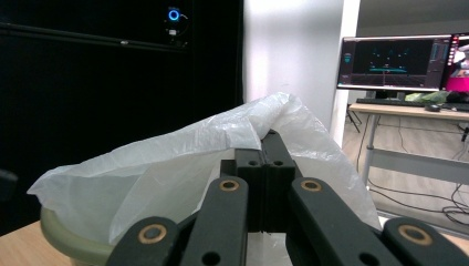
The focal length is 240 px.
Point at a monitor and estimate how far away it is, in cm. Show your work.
Position in the image: (397, 63)
Edges: (393, 37), (393, 90)
Apparent size = 90 - 37 = 53 px
True size ≈ 33.8 cm
Depth = focal length × true size / apparent size = 240 × 33.8 / 53 = 153.1 cm
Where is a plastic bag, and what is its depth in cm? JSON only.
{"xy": [145, 180], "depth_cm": 13.2}
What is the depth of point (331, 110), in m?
1.762
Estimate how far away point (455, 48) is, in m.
1.414
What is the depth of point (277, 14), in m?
1.752
